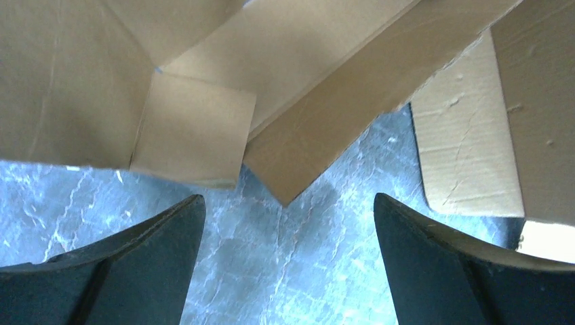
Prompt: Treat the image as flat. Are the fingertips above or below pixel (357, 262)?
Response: The fingertips appear above pixel (357, 262) in the image.

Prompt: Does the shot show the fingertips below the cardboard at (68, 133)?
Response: Yes.

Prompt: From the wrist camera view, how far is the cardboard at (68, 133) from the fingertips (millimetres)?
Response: About 95 mm from the cardboard at (68, 133).

